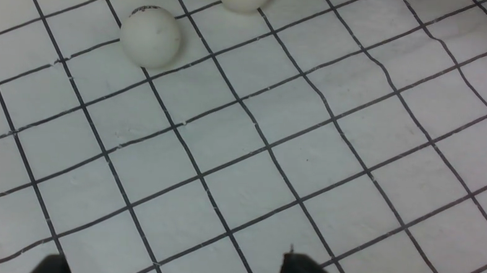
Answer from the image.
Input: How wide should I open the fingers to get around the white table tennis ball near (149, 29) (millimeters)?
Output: 39 mm
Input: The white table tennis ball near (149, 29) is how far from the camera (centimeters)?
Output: 35.1 cm
